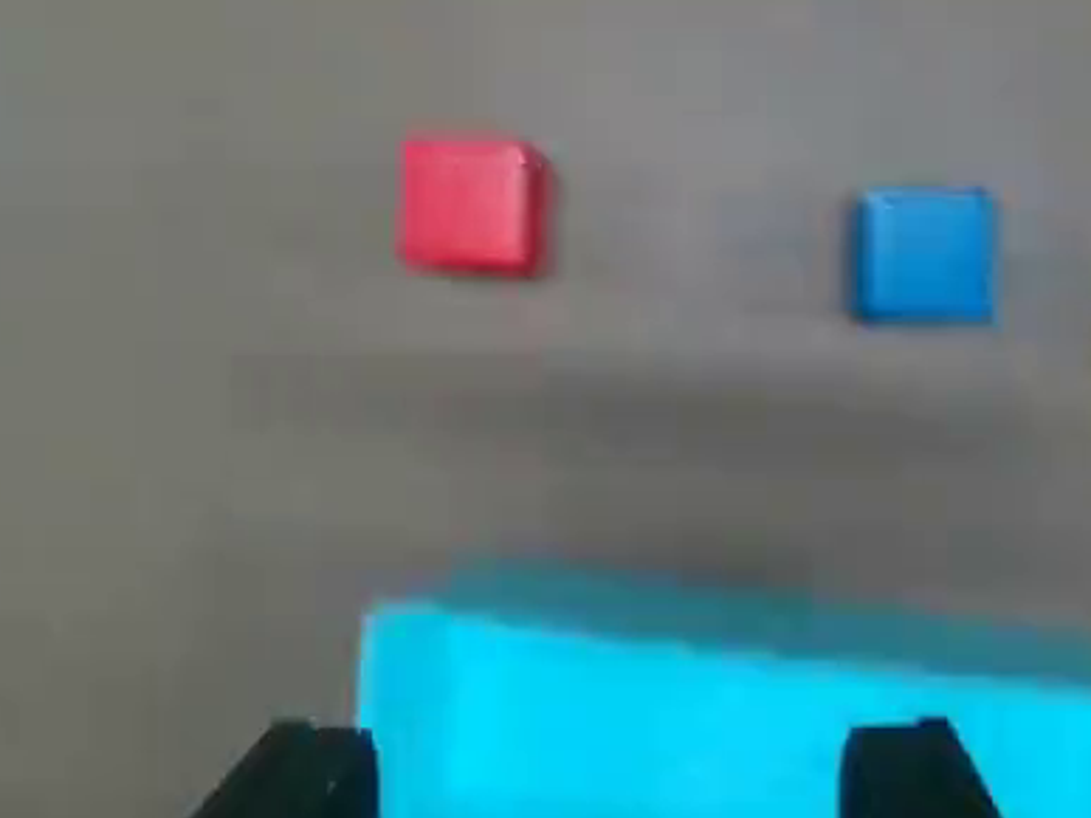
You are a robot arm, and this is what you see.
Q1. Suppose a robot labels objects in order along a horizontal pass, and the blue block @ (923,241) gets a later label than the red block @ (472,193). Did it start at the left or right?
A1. left

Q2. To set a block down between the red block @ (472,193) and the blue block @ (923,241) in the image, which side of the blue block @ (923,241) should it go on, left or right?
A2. left

